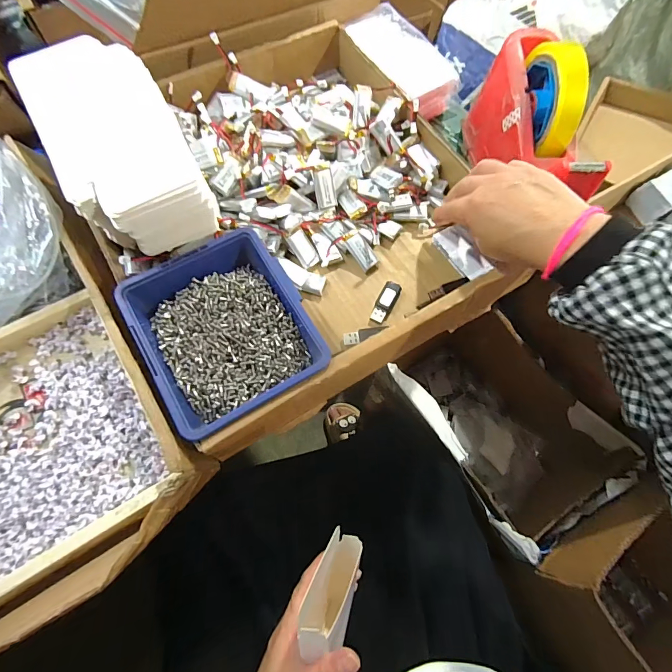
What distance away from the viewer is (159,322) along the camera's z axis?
1.019 feet

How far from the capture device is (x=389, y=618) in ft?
1.258

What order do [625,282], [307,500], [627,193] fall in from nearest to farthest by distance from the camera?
1. [625,282]
2. [307,500]
3. [627,193]

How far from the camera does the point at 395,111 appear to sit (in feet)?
1.329

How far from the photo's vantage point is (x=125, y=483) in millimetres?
293

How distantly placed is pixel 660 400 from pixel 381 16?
0.533 meters

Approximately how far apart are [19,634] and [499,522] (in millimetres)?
639

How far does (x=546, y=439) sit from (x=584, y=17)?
975 mm

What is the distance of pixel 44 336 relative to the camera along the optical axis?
337 millimetres

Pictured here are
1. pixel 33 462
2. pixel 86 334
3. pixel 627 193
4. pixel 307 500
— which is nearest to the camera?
pixel 33 462

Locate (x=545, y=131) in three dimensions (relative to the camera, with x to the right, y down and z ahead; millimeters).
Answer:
(194, -189, 351)

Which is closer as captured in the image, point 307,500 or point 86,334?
point 86,334

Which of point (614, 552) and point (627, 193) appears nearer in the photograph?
point (614, 552)

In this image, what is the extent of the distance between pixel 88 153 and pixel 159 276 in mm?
110

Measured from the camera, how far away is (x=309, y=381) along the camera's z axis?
0.940ft

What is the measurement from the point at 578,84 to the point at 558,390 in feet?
1.958

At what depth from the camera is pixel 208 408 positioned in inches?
11.43

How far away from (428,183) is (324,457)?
1.190 feet

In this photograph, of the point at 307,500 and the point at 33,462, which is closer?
the point at 33,462

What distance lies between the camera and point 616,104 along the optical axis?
2.932 ft

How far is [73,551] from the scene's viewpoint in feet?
0.879

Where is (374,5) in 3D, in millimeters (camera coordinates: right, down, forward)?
(50, -428, 492)

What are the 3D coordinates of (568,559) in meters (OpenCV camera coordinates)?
(0.372, 0.357, 0.607)
